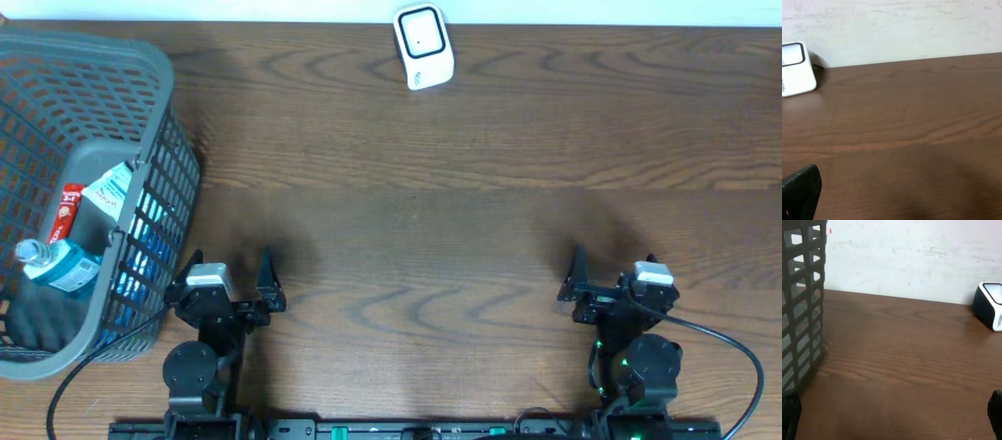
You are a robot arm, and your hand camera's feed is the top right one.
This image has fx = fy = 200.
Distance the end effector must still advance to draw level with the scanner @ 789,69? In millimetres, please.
346 millimetres.
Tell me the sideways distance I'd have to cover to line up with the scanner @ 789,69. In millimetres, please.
Left by 279 millimetres.
